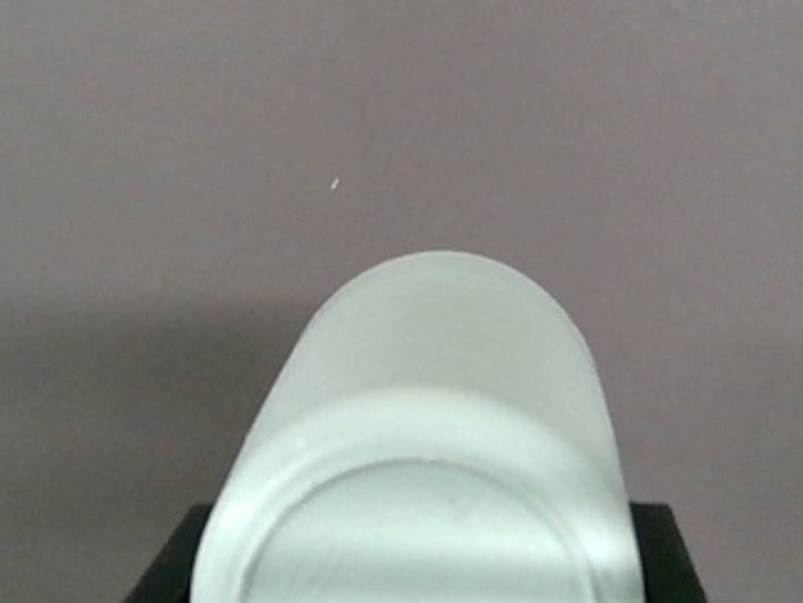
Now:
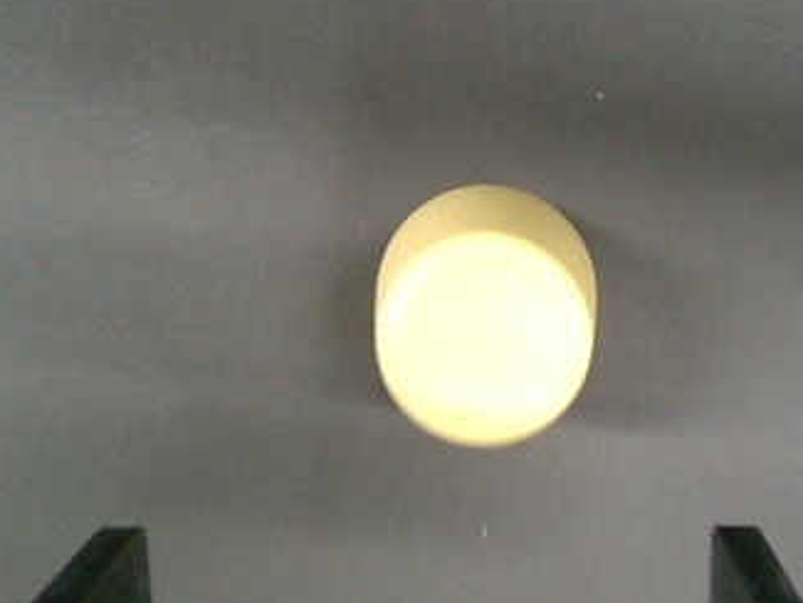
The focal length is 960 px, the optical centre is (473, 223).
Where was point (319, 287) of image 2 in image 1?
out of view
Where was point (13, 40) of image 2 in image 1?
out of view
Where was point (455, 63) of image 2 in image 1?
out of view
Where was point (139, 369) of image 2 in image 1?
out of view
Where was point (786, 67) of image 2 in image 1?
out of view
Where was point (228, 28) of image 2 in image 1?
out of view
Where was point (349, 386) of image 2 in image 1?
out of view
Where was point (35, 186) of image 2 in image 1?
out of view
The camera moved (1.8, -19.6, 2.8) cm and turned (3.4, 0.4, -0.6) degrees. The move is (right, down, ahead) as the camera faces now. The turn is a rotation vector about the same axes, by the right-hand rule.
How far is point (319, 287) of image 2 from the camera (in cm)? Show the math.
Match in image 1: out of view, so can't triangulate
Depth: about 33.9 cm
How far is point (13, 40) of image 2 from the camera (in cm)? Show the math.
Match in image 1: out of view, so can't triangulate
Depth: about 33.3 cm
